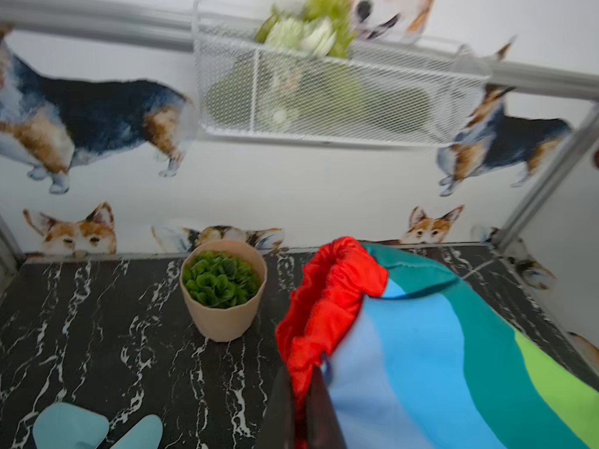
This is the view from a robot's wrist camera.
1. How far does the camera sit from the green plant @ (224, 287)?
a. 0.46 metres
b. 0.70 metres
a
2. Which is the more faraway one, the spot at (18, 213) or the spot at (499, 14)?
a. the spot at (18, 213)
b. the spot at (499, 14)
a
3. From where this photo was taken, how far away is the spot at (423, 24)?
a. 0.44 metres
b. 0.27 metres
a
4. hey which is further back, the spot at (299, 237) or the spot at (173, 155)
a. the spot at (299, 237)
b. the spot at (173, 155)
a
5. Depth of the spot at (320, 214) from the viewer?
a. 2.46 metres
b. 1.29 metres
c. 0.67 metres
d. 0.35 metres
c
